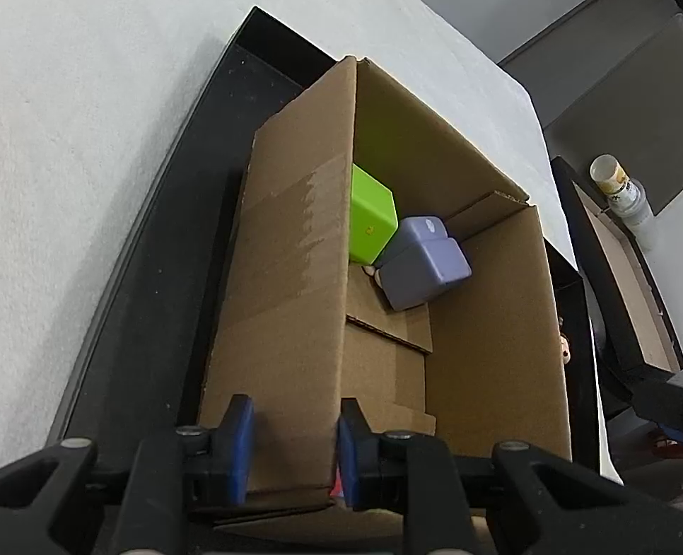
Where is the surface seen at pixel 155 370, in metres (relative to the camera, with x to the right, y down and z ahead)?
(-0.081, 0.041, 0.218)

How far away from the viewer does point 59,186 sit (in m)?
0.221

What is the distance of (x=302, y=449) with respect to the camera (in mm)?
143

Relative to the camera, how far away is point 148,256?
0.784 ft

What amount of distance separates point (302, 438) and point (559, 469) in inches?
3.22

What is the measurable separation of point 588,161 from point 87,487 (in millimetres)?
1045

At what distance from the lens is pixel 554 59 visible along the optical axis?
1.567 metres

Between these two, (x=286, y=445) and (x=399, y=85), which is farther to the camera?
(x=399, y=85)

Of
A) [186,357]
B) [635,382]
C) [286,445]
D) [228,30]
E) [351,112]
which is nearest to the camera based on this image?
[286,445]

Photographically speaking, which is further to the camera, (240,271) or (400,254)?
(400,254)

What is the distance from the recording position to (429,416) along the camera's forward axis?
1.008 ft

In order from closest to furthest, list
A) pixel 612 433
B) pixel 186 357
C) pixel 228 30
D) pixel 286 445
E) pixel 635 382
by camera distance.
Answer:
pixel 286 445 → pixel 186 357 → pixel 228 30 → pixel 635 382 → pixel 612 433

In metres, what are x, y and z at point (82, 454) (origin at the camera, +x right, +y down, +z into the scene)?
(-0.046, 0.032, 0.082)

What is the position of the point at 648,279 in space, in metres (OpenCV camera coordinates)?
(0.658, 0.002, 0.993)

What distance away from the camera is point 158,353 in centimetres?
22.2

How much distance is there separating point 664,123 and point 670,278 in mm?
334

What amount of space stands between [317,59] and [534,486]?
350 millimetres

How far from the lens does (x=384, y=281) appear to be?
0.319 metres

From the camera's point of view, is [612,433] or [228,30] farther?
[612,433]

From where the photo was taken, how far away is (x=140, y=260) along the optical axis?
23.5 centimetres

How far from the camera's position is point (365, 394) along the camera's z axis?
28.8 centimetres

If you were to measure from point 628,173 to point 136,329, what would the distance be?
41.46 inches

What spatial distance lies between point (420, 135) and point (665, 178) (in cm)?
99.6
